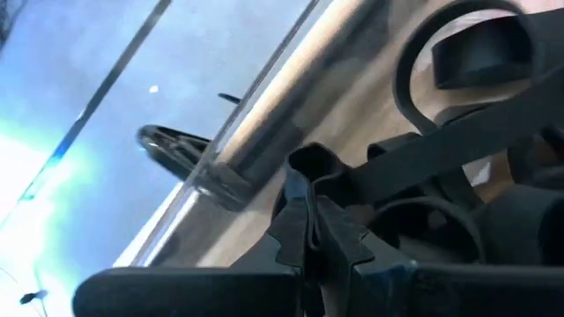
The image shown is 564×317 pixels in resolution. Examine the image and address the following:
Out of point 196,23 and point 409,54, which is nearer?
point 409,54

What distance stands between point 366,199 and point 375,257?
0.168 feet

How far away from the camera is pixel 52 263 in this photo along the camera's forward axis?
1544 mm

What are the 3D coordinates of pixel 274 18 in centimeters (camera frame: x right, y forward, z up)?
(-3.9, 120.0, 60.4)

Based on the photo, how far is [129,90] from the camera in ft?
4.794

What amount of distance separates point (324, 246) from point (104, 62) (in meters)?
1.850

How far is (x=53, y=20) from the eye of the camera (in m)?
1.751

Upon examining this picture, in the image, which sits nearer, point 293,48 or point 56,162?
point 293,48

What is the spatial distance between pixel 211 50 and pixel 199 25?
0.156 metres

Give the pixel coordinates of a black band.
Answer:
(423,65)

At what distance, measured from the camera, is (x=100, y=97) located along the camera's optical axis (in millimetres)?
1529

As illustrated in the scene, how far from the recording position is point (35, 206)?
163.2cm

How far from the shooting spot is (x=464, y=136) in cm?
10.0

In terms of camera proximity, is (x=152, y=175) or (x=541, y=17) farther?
(x=152, y=175)

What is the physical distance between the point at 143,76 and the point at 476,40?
5.204 ft

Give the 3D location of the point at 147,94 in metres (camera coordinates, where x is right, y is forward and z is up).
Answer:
(-0.677, 1.411, 0.330)

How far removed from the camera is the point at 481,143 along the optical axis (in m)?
0.099

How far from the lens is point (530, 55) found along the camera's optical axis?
0.108m
